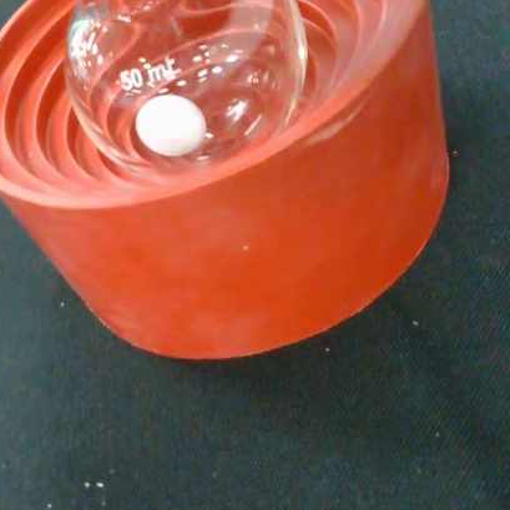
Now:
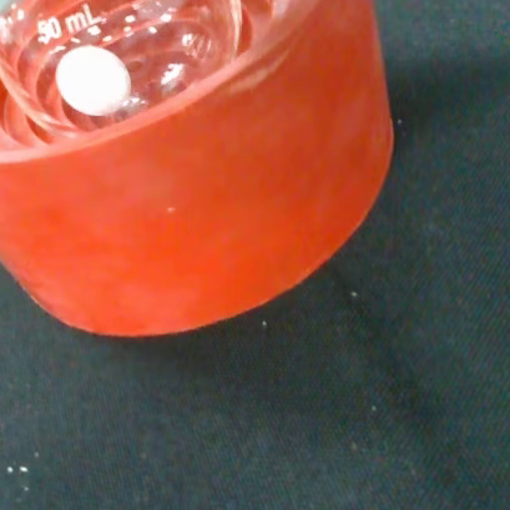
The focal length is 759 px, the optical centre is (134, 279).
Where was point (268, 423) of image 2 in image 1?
[335, 446]
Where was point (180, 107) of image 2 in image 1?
[261, 159]
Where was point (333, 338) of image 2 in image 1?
[395, 365]
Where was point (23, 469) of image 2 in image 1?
[99, 485]
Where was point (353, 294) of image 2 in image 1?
[414, 323]
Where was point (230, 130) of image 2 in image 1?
[305, 177]
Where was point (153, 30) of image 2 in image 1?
[224, 74]
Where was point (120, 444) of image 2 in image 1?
[192, 463]
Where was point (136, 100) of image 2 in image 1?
[208, 140]
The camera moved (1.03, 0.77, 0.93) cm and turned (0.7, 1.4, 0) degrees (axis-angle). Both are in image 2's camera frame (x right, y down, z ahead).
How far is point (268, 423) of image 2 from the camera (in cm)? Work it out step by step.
Match in image 1: (335, 446)
Lens distortion: small
Without the rotation = (335, 446) rotated by (-0.7, -1.4, 0) degrees = (316, 455)
Shift in x = 316 − 268 = 48 px
Pixels from centre = 316 − 134 = 182 px
Depth = (focal length × move right − pixels from centre × move ahead) / shift = (759 × 1.03 − 182 × 0.93) / 48 = (781.77 − 169.26) / 48 = 612.51 / 48 = 12.8 cm
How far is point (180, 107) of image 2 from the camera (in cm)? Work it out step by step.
Match in image 1: (261, 159)
Lens distortion: small
Without the rotation = (261, 159) rotated by (-0.7, -1.4, 0) degrees = (242, 169)
Shift in x = 242 − 180 = 62 px
Pixels from centre = 242 − 134 = 108 px
Depth = (focal length × move right − pixels from centre × move ahead) / shift = (759 × 1.03 − 108 × 0.93) / 62 = (781.77 − 100.44) / 62 = 681.33 / 62 = 11.0 cm
